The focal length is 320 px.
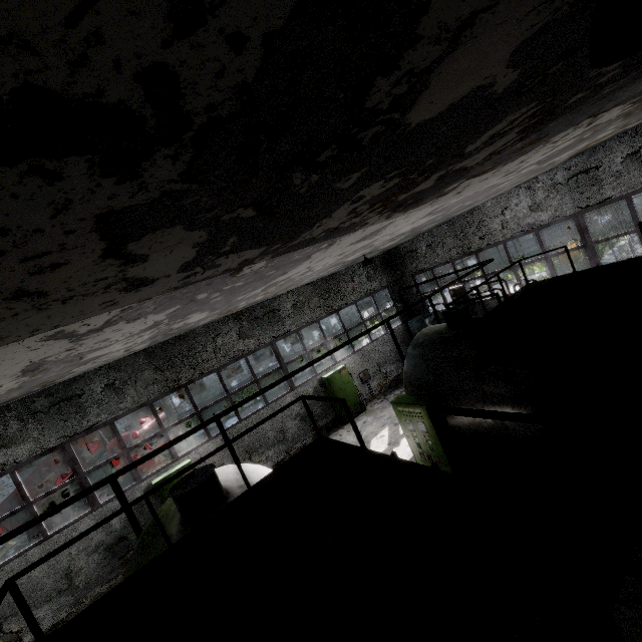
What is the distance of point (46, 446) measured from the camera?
399 inches

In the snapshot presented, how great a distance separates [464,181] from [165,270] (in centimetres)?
538

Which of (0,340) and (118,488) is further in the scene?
(118,488)

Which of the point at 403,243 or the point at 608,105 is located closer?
the point at 608,105

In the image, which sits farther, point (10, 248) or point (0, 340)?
point (0, 340)

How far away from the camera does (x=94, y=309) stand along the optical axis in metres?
3.52

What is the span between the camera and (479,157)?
446cm

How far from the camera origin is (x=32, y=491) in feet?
52.9

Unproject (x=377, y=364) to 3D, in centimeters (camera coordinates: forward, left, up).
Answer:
(1739, -307, -236)

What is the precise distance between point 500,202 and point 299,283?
29.6 ft

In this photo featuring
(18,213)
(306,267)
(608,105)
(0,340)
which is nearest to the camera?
(18,213)

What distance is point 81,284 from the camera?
2.60m

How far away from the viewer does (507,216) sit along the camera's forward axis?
13.4m

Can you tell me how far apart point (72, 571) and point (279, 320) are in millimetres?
10887

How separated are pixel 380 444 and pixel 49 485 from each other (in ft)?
54.8

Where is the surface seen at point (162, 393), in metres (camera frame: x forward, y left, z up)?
(11.99, 5.94, -2.72)

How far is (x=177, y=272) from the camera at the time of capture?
3488 millimetres

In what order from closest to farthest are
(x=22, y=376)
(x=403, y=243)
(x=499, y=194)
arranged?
(x=22, y=376) < (x=499, y=194) < (x=403, y=243)

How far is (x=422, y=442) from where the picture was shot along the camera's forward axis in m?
8.78

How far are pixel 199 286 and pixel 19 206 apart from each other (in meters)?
3.46

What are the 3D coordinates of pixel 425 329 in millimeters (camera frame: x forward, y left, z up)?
(10203, -3332, -271)

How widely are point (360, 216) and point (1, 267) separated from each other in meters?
4.09

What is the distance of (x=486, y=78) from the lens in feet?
6.91
